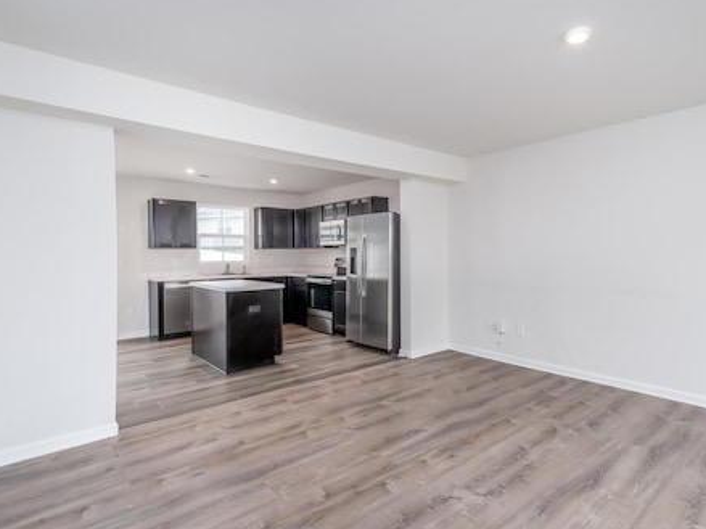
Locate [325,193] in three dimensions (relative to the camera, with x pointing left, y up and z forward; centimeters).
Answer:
(48, 145, 820)

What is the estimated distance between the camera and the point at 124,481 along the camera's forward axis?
2554 mm

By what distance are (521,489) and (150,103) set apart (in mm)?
3518

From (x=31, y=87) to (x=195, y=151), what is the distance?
7.93 ft

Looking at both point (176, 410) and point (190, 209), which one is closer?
point (176, 410)

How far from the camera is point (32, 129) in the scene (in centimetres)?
289

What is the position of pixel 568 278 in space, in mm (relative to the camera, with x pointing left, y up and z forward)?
(-2351, -152, 4069)

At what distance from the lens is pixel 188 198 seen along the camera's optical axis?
734cm

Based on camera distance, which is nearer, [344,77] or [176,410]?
[344,77]

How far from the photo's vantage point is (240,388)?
13.5 ft

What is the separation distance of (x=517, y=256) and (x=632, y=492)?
113 inches

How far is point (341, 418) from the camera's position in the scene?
3.26 m

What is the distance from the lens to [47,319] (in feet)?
9.74

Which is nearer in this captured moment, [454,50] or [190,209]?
[454,50]

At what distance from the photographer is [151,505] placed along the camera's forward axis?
7.54ft

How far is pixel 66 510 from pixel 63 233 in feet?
5.58

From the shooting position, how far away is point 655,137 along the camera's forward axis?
335cm

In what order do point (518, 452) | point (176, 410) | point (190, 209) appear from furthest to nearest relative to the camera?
1. point (190, 209)
2. point (176, 410)
3. point (518, 452)

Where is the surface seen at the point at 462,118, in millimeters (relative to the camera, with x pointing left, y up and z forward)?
(-1035, 1362, 3580)

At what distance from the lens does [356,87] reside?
3.00 metres

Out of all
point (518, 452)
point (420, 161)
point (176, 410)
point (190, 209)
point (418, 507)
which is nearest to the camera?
point (418, 507)

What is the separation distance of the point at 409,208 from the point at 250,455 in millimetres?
3367

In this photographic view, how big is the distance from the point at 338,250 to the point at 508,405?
16.4 ft
